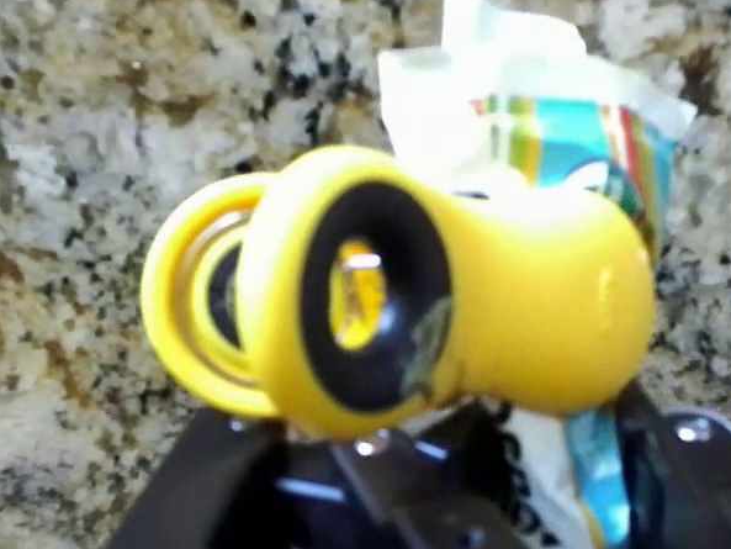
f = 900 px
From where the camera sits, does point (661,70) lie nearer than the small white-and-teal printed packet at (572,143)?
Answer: Nope
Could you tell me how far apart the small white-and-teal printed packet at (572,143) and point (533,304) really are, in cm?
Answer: Approximately 3.3 cm
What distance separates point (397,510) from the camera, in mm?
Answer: Approximately 108 mm
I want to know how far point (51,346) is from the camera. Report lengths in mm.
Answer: Approximately 234 mm
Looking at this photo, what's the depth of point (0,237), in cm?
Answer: Approximately 22.6 cm
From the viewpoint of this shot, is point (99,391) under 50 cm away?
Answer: Yep
